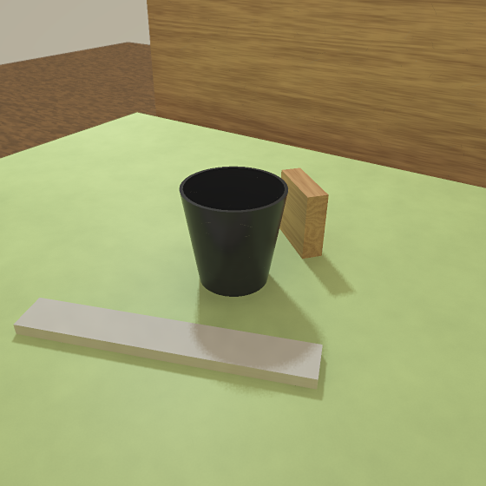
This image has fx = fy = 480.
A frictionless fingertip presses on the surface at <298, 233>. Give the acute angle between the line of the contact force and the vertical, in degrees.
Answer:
About 90 deg
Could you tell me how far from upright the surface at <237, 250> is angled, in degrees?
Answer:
About 9 deg
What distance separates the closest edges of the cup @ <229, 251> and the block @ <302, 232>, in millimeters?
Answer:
About 31 mm
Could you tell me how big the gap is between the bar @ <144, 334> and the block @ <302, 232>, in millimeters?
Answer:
About 126 mm
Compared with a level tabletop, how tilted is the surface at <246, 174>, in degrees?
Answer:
About 81 deg
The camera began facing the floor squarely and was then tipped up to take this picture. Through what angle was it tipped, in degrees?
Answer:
About 59 deg
